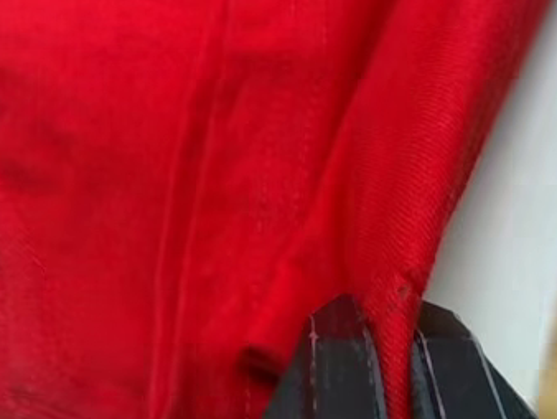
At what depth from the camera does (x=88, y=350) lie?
100mm

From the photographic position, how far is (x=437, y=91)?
8.8 centimetres

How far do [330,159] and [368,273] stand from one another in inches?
1.37

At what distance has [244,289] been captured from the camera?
4.06 inches

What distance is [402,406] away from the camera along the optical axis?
0.224 feet

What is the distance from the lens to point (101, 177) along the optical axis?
4.72 inches

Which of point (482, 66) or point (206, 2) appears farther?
point (206, 2)

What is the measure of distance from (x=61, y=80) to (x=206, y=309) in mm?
59

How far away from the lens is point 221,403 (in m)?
0.092

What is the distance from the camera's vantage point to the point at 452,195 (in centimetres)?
8.5

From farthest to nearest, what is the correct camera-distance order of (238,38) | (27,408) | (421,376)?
(238,38), (27,408), (421,376)

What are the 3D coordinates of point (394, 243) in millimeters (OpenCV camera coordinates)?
(14, 4, 79)

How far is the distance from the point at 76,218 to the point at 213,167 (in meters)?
0.026

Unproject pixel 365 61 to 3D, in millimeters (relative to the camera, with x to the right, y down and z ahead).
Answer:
(16, -27, 122)

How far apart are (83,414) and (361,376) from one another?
0.047 meters

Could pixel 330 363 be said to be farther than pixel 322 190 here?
No

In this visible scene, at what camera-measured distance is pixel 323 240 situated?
0.103 m

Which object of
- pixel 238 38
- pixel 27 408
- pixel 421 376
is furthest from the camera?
pixel 238 38

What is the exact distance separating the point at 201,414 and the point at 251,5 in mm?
83

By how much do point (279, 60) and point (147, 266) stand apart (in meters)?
0.047

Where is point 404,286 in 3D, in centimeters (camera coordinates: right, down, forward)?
(1.5, 0.9, 7.6)

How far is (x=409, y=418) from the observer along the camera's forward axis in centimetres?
6.8

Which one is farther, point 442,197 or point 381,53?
point 381,53
